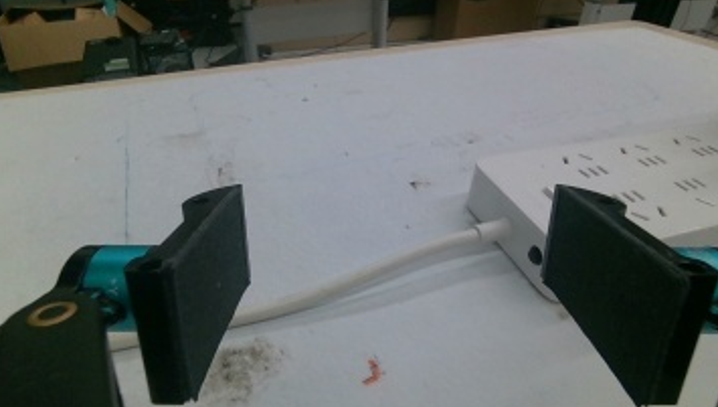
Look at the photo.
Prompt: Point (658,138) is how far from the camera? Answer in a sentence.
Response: Point (658,138) sits about 10.8 in away.

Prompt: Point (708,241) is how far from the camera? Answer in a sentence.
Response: Point (708,241) sits about 8.3 in away.

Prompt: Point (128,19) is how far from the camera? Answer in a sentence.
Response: Point (128,19) sits about 85.3 in away.

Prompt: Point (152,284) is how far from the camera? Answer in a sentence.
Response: Point (152,284) sits about 2.7 in away.

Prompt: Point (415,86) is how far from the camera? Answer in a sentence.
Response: Point (415,86) sits about 16.4 in away.

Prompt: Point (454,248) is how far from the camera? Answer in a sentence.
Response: Point (454,248) sits about 9.2 in away.

